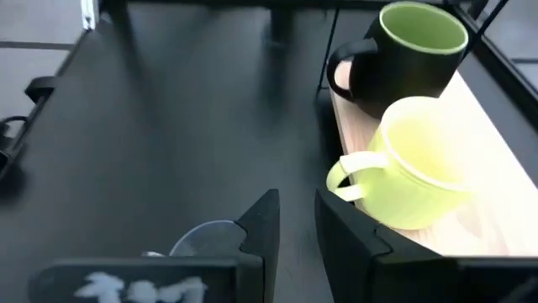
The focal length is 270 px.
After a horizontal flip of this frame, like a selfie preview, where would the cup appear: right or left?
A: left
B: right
A
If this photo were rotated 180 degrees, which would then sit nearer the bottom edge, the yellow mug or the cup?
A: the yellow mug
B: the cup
B
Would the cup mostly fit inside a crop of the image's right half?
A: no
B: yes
B
